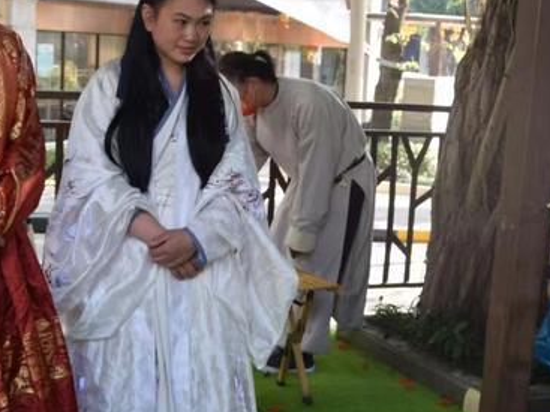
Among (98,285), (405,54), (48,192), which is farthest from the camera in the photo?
(405,54)

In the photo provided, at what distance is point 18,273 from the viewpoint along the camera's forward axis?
2.86 m

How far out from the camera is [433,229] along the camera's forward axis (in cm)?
588

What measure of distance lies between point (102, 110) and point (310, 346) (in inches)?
94.9

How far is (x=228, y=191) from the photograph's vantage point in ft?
10.8

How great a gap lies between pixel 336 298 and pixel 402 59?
47.6 ft

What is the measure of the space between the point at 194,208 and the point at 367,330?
2.76m

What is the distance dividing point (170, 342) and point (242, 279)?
0.28 meters

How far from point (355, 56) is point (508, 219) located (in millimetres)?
11666

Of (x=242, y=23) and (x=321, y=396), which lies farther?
(x=242, y=23)

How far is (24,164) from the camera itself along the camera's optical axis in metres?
2.86

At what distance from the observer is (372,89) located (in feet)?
65.8

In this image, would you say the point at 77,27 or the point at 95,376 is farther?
the point at 77,27

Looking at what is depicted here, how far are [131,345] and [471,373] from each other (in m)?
2.39

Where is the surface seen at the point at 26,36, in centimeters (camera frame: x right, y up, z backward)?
(-337, 228, -1696)

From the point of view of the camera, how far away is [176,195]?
10.7ft

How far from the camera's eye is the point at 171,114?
324 cm

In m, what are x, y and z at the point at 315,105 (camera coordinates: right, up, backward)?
(0.17, 0.42, -5.17)

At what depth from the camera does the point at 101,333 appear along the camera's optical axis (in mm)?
3218

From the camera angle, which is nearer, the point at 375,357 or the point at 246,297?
the point at 246,297

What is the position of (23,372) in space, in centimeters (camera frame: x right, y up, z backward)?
(-59, -39, -285)

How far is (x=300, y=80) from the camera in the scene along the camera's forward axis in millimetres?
5287

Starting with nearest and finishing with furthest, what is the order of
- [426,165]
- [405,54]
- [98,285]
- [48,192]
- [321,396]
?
1. [98,285]
2. [321,396]
3. [48,192]
4. [426,165]
5. [405,54]
